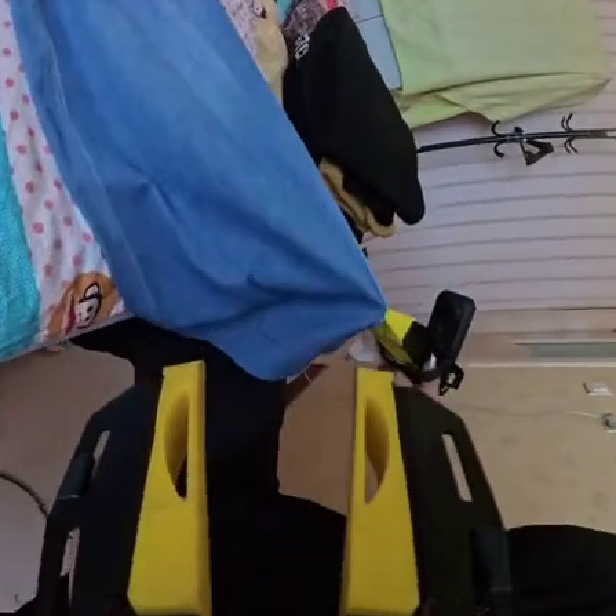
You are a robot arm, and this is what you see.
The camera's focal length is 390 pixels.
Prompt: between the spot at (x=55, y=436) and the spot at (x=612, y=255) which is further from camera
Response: I'd go with the spot at (x=612, y=255).

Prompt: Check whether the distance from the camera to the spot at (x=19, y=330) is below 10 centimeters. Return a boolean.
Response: false

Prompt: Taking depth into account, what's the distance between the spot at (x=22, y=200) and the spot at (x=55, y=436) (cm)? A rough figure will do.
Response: Best guess: 71 centimeters.

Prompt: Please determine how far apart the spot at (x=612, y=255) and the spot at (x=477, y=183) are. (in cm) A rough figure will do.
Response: Somewhere around 91 centimeters.

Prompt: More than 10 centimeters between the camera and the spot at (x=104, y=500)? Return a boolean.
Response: false

